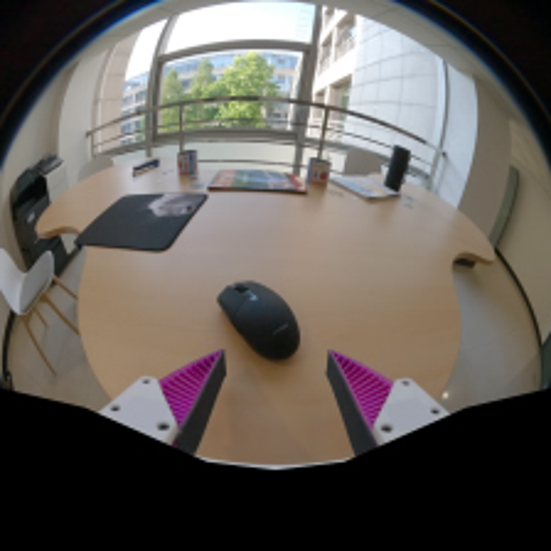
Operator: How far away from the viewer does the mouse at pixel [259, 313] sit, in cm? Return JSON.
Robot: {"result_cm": 21.0}
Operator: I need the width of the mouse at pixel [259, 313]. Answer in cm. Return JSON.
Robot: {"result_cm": 5.6}
